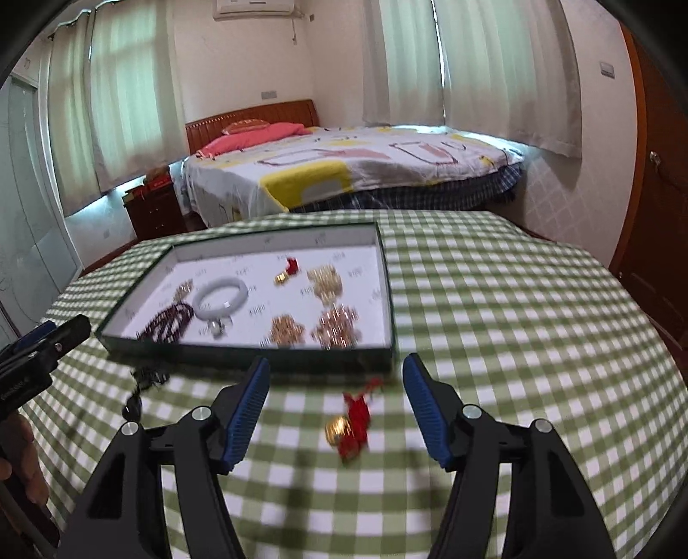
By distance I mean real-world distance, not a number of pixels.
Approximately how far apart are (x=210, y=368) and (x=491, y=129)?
165.6 cm

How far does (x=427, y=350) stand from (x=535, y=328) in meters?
0.124

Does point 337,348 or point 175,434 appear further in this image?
point 337,348

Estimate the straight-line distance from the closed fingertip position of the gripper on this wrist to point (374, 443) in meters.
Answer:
0.069

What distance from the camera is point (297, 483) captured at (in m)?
0.133

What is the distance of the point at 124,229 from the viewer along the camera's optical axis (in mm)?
1838

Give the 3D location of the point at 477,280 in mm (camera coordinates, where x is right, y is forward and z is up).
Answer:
(166, 274, 18)

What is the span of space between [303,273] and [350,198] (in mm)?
374

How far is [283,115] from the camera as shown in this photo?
7.296 ft

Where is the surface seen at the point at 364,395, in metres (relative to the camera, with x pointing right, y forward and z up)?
(0.022, 0.183, -0.073)

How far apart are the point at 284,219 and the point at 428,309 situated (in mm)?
355

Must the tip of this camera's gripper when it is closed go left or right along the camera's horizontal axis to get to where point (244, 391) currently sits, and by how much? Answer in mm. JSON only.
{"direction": "left", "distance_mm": 34}

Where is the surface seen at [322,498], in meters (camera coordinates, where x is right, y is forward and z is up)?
(-0.007, 0.125, -0.122)

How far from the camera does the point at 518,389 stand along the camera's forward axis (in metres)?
0.161

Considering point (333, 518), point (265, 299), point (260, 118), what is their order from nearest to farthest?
point (333, 518), point (265, 299), point (260, 118)

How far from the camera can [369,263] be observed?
317 millimetres

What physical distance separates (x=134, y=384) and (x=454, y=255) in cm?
40.5

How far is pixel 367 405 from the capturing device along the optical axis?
0.167 meters

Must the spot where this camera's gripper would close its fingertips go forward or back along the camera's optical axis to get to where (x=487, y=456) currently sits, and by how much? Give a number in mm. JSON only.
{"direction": "back", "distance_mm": 77}

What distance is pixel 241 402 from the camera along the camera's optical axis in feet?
0.269

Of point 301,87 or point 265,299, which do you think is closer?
point 265,299

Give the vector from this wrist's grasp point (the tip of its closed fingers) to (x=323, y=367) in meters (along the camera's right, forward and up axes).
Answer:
(-0.010, 0.062, -0.016)

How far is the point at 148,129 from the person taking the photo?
1.512 m

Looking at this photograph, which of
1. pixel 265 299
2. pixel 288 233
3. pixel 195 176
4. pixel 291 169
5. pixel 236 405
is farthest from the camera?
pixel 195 176

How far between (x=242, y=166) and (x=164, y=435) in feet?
2.657

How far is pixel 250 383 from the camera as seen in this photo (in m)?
0.093

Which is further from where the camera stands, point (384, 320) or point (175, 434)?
point (384, 320)
